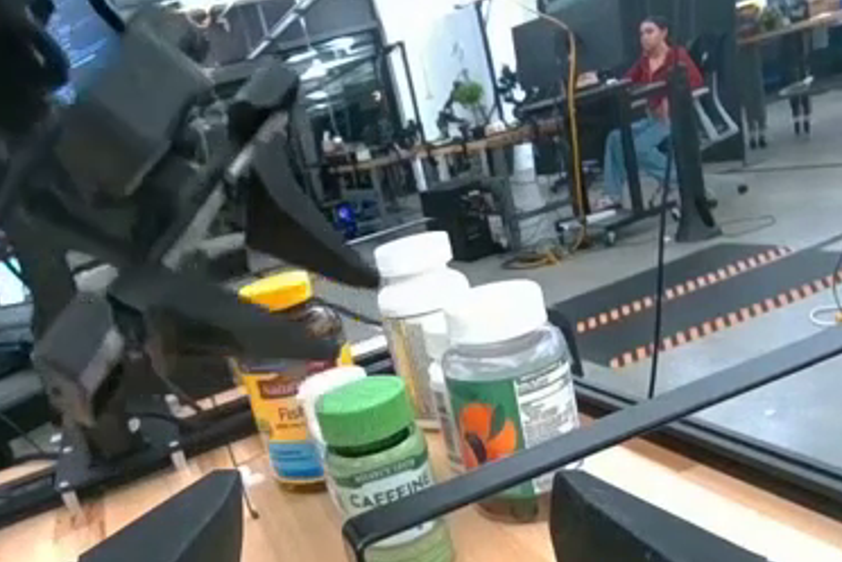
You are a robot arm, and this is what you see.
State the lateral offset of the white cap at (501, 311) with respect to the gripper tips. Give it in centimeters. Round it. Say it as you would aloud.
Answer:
Right by seven centimetres
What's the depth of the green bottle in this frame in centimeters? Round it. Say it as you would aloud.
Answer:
Thirty-six centimetres
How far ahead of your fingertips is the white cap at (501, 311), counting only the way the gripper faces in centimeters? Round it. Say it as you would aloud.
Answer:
Twenty-six centimetres
